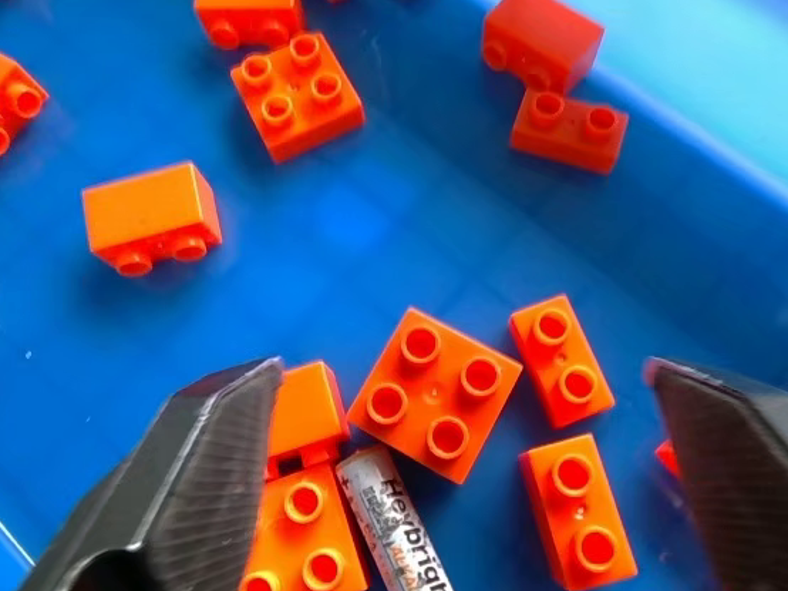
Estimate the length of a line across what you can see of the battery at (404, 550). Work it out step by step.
True span ≈ 1.3 cm
Opposite edges: (376, 563), (430, 539)
Span in pixels = √((430 - 376)² + (563 - 539)²) = 59 px
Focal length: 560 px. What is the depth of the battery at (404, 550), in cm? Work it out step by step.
Distance = focal length × true span / span in pixels = 560 × 1.3 / 59 = 12.3 cm
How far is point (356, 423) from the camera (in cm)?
13.2
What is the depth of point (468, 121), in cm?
17.0
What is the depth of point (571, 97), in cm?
17.1
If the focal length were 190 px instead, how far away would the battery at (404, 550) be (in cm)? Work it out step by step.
Distance = focal length × true span / span in pixels = 190 × 1.3 / 59 = 4.2 cm
